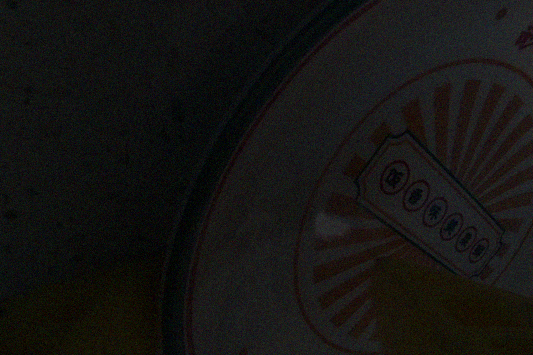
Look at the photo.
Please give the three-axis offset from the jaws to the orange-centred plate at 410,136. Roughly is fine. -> right: 4 cm, then up: 3 cm, then forward: 3 cm
